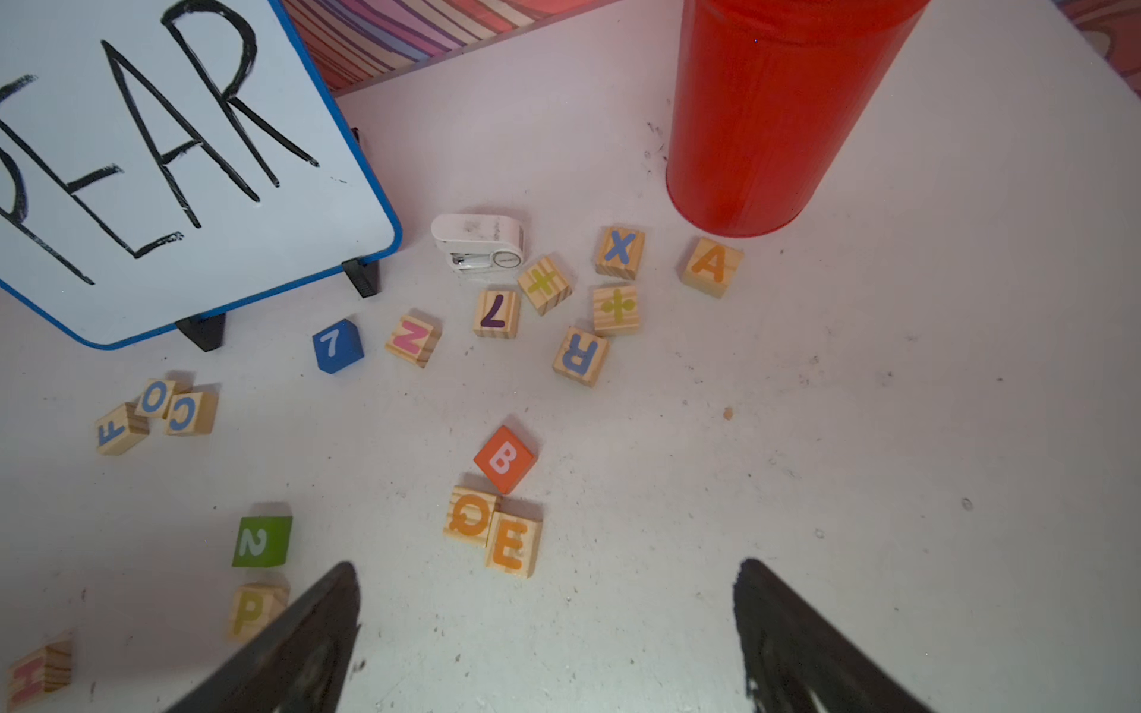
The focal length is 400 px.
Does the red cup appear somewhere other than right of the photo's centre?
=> No.
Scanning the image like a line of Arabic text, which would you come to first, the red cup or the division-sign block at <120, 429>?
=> The red cup.
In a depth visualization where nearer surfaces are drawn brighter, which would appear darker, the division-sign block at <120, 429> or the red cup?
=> The division-sign block.
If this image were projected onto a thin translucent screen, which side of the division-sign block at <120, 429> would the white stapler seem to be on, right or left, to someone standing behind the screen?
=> Left.
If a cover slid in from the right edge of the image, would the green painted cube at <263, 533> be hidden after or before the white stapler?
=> After.
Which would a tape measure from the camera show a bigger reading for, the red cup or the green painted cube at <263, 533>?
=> The green painted cube.
